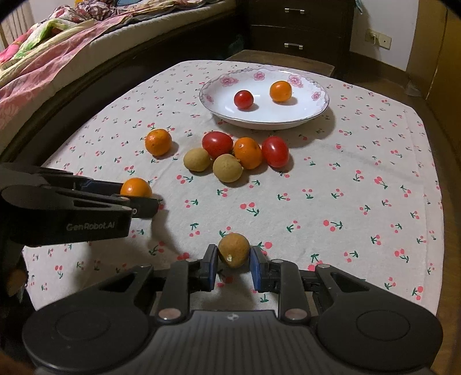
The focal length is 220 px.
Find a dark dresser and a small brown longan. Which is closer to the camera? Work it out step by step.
Dark dresser: pixel (300, 29), depth ≈ 76.2 cm
Small brown longan: pixel (234, 249), depth ≈ 14.1 cm
Depths: 14.1 < 76.2
Answer: small brown longan
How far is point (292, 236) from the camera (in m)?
0.185
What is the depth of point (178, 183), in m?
0.232
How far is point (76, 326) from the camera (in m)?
0.040
